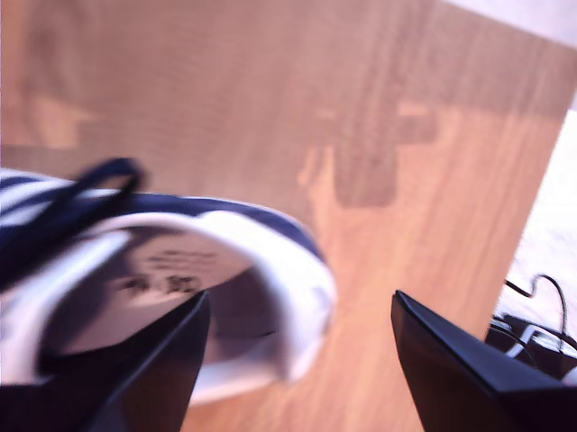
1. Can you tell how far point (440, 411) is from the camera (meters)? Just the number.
0.099
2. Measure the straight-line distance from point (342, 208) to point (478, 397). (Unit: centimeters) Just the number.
15.6
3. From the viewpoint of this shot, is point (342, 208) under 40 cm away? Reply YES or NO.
YES
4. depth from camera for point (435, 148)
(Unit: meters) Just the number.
0.233
